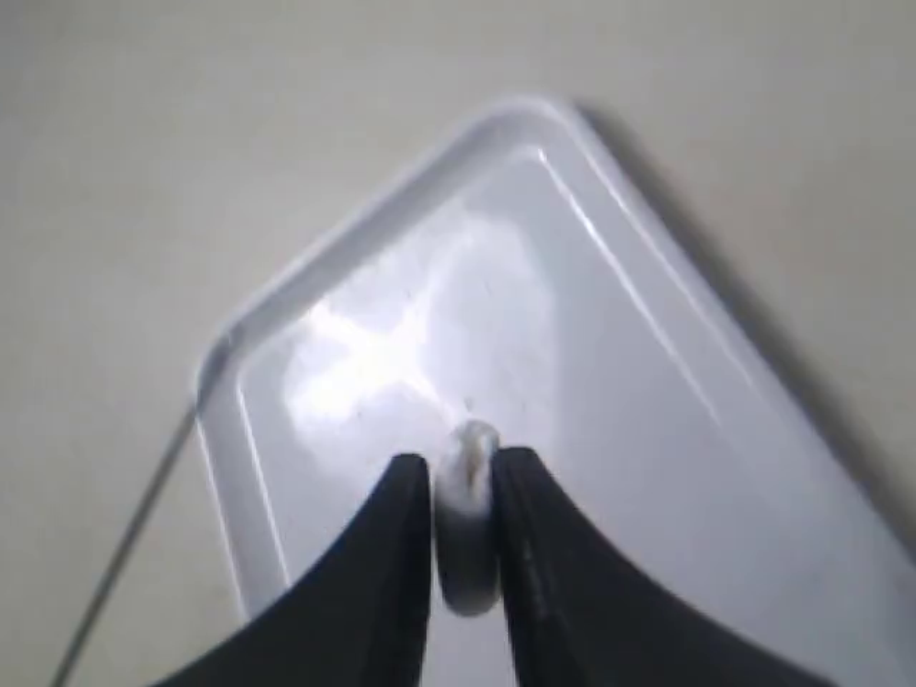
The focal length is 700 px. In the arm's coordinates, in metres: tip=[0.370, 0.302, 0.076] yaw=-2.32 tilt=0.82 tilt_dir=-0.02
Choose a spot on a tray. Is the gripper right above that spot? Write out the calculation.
Tray: at (510, 289)
Going straight down, the gripper lands at: (635, 501)
Offset right in the image: about -0.039 m
Offset up in the image: about 0.063 m
Image right, in the arm's axes = (cos(yaw), sin(yaw)) = (cos(-2.32), sin(-2.32)) = (-0.681, -0.732)
Image up, in the arm's axes = (-sin(yaw), cos(yaw)) = (0.732, -0.681)
Move = offset right * image right + offset up * image up = -0.039 * (-0.681, -0.732) + 0.063 * (0.732, -0.681) = (0.073, -0.014) m
New position = tip + move = (0.370, 0.302) + (0.073, -0.014) = (0.443, 0.288) m
Length of the move = sqrt(0.073^2 + (-0.014)^2) = 0.074 m
Lined up (within 0.02 m)? 0.074 >= 0.02, so no
